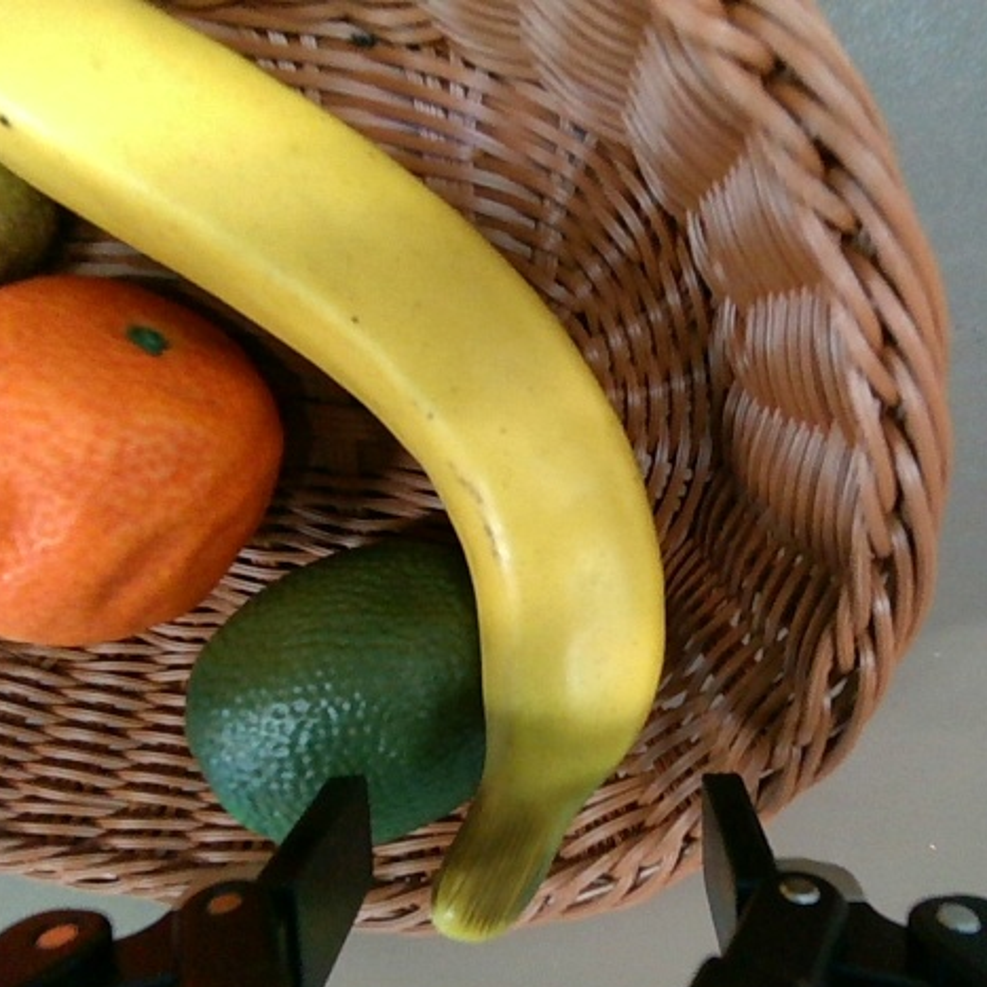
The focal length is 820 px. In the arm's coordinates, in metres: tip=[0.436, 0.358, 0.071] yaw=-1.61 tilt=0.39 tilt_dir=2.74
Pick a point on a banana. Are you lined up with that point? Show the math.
Banana: at (436, 402)
Spot straight below the gripper: (534, 808)
Offset right in the picture ≈ -0.016 m
Offset up in the picture ≈ 0.081 m
Picture right, in the arm's axes = (cos(yaw), sin(yaw)) = (cos(-1.61), sin(-1.61)) = (-0.039, -0.999)
Picture up, in the arm's axes = (-sin(yaw), cos(yaw)) = (0.999, -0.039)
Move = offset right * picture right + offset up * picture up = -0.016 * (-0.039, -0.999) + 0.081 * (0.999, -0.039) = (0.082, 0.013) m
Target = tip + move = (0.436, 0.358) + (0.082, 0.013) = (0.518, 0.371) m
Length of the move = sqrt(0.082^2 + 0.013^2) = 0.083 m
Lined up (within 0.02 m)? 0.083 >= 0.02, so no
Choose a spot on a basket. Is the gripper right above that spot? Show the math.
Basket: at (818, 402)
Spot straight below the gripper: (534, 808)
Offset right in the picture ≈ 0.048 m
Offset up in the picture ≈ 0.081 m
Picture right, in the arm's axes = (cos(yaw), sin(yaw)) = (cos(-1.61), sin(-1.61)) = (-0.039, -0.999)
Picture up, in the arm's axes = (-sin(yaw), cos(yaw)) = (0.999, -0.039)
Move = offset right * picture right + offset up * picture up = 0.048 * (-0.039, -0.999) + 0.081 * (0.999, -0.039) = (0.079, -0.051) m
Target = tip + move = (0.436, 0.358) + (0.079, -0.051) = (0.515, 0.307) m
Length of the move = sqrt(0.079^2 + (-0.051)^2) = 0.094 m
Lined up (within 0.02 m)? 0.094 >= 0.02, so no
